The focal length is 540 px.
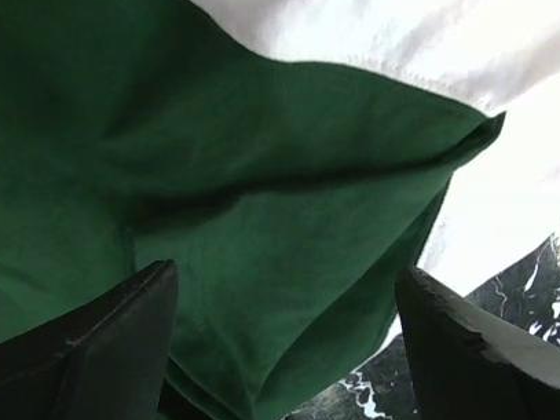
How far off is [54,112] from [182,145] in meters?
0.040

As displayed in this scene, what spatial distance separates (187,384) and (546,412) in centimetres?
16.5

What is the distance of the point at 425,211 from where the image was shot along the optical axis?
21.8 centimetres

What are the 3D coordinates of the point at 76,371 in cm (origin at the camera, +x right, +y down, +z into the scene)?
(-3.1, 2.4, 8.2)

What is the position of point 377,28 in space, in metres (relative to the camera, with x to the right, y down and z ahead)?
(0.032, -0.059, 0.173)

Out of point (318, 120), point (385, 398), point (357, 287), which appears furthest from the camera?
point (385, 398)

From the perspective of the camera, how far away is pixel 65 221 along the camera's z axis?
181 millimetres

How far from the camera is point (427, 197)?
0.663 ft

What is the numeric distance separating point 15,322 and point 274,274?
97 mm

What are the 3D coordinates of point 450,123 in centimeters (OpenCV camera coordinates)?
(6.1, -3.1, 19.1)

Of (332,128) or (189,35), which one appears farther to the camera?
(332,128)

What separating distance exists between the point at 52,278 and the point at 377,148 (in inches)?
4.87

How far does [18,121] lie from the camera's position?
16.5cm

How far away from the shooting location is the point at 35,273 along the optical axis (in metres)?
0.187

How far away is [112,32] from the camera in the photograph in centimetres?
15.6

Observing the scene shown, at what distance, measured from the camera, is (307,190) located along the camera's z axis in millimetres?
189

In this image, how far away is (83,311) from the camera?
0.105m

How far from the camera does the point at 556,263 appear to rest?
281mm

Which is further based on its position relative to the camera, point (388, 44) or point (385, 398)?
point (385, 398)

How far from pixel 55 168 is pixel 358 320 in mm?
144

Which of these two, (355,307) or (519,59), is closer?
(519,59)

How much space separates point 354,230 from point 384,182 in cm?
2.2

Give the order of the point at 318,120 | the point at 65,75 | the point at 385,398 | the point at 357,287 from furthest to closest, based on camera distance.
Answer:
the point at 385,398 > the point at 357,287 > the point at 318,120 > the point at 65,75
